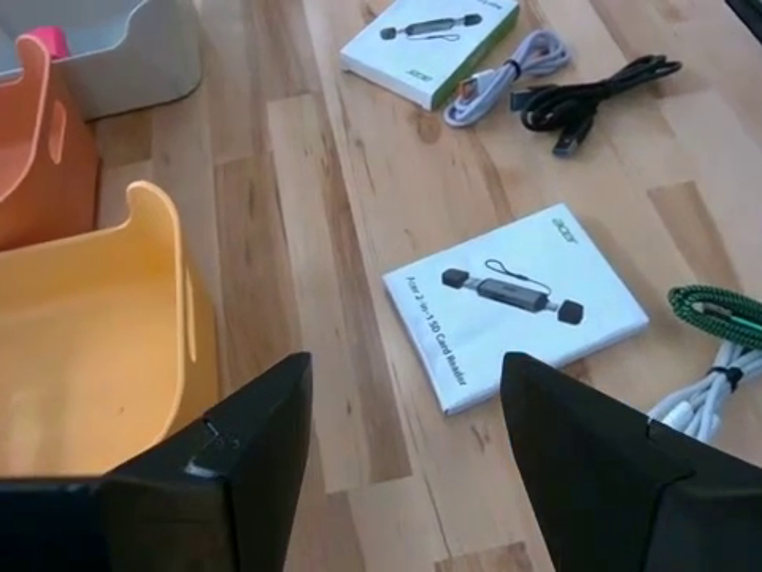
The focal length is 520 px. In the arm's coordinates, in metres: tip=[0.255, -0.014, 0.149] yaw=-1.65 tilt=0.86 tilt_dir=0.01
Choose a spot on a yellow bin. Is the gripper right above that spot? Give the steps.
Yellow bin: at (37, 347)
Spot straight below the gripper: (427, 489)
Gap right in the image ≈ -0.226 m
Gap up in the image ≈ 0.081 m
Image right, in the arm's axes = (cos(yaw), sin(yaw)) = (cos(-1.65), sin(-1.65)) = (-0.079, -0.997)
Image up, in the arm's axes = (-sin(yaw), cos(yaw)) = (0.997, -0.079)
Move = gap right × image right + gap up × image up = -0.226 × (-0.079, -0.997) + 0.081 × (0.997, -0.079) = (0.099, 0.219) m
Target = tip + move = (0.255, -0.014) + (0.099, 0.219) = (0.354, 0.205) m
Distance to move = √(0.099² + 0.219²) = 0.240 m
Lined up (within 0.02 m)? 0.240 ≥ 0.02, so no
